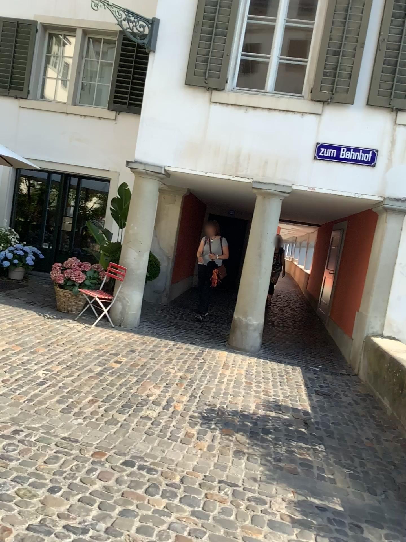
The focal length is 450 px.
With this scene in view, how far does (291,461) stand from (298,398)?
139 centimetres

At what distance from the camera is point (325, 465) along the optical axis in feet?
10.7

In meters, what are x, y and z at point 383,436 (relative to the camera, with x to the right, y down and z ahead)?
(1.59, 1.48, 4.01)

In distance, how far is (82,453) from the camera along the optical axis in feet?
9.07

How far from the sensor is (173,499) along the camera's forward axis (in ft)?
8.09

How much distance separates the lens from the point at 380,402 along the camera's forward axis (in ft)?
15.8

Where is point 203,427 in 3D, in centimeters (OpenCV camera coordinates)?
(-1, 123, 350)

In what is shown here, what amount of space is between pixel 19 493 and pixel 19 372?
177 centimetres

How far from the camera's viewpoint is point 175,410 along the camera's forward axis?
146 inches

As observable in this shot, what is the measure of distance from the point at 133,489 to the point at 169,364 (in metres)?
2.44

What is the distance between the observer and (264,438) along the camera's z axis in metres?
3.51

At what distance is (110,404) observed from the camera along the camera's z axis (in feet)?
11.7

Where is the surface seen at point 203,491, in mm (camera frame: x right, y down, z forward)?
(-5, 1283, 2609)

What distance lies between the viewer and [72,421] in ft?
10.4

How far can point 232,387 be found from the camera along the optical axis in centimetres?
454
